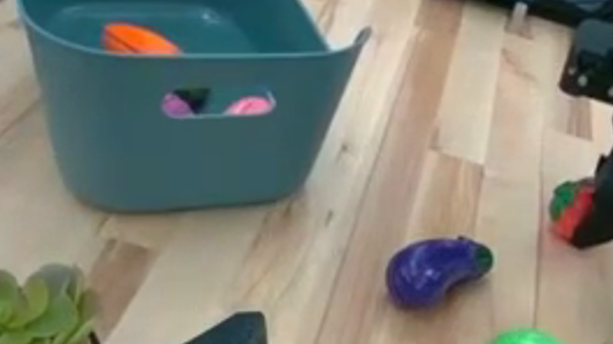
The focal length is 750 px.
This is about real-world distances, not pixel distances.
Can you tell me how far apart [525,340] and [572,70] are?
0.16m

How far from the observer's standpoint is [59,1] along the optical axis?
60.2 cm

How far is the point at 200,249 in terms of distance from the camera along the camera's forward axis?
0.45 meters

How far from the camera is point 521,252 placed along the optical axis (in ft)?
1.60

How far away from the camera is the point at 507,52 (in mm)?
712

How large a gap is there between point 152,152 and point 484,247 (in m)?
0.20

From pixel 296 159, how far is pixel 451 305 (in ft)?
0.42

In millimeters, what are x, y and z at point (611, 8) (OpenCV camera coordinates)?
(325, -174, 775)

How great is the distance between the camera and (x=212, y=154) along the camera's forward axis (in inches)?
17.03

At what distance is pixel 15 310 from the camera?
0.970 ft

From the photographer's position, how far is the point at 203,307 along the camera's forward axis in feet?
1.35

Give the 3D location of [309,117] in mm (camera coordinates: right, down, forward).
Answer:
(4, -31, 436)

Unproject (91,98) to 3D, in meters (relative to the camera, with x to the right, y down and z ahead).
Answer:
(-0.105, -0.036, 0.390)

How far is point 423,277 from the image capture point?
0.42 metres

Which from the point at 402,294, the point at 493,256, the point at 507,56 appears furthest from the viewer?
the point at 507,56

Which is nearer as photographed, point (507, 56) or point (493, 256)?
point (493, 256)

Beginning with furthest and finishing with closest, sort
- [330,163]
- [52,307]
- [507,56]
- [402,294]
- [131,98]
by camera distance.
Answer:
1. [507,56]
2. [330,163]
3. [402,294]
4. [131,98]
5. [52,307]

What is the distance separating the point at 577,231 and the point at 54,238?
321 millimetres

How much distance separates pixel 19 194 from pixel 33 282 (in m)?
0.17

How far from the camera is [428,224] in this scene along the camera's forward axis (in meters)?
0.49

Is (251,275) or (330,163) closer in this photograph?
(251,275)

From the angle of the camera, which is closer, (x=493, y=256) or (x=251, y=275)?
(x=251, y=275)

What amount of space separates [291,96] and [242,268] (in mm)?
103
